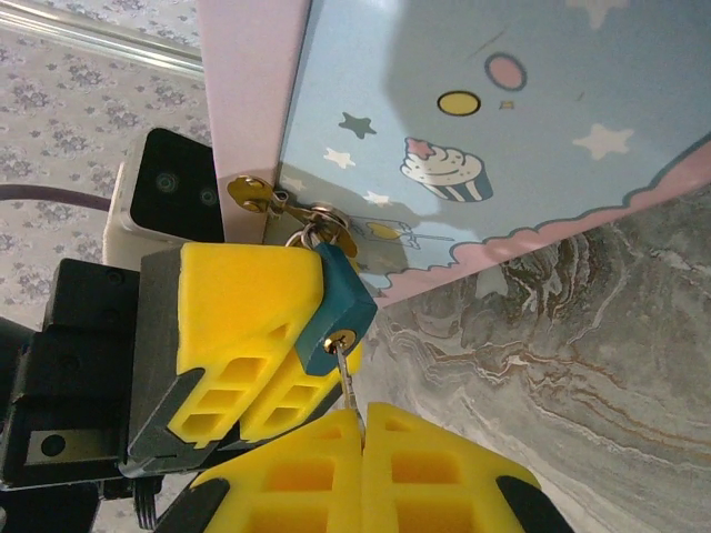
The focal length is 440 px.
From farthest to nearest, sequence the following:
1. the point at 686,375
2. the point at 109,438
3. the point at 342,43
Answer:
1. the point at 109,438
2. the point at 686,375
3. the point at 342,43

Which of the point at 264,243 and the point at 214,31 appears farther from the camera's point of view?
the point at 264,243

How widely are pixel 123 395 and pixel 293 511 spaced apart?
0.338 ft

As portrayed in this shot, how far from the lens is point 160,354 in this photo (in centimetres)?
11.0

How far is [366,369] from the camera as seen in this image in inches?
11.90

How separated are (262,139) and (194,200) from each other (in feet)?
0.307

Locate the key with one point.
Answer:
[349,378]

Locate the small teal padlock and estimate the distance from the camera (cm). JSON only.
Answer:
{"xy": [337, 298], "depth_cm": 10.3}

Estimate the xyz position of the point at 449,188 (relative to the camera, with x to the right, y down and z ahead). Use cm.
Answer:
(1.8, -1.5, 8.5)

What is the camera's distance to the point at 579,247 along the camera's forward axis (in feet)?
0.462

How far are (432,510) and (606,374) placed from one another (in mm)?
90

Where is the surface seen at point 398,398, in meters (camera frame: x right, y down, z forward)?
(0.024, 0.075, 0.249)

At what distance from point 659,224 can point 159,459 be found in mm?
153

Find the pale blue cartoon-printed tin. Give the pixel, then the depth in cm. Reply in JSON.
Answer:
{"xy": [500, 111], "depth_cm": 6.5}

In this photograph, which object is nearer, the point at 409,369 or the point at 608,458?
the point at 608,458

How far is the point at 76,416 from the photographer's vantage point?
0.437 feet

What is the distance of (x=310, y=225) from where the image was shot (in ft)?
0.394

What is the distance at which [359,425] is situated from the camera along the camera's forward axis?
0.081m

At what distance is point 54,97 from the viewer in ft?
2.243

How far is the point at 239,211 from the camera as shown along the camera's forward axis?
0.435 ft
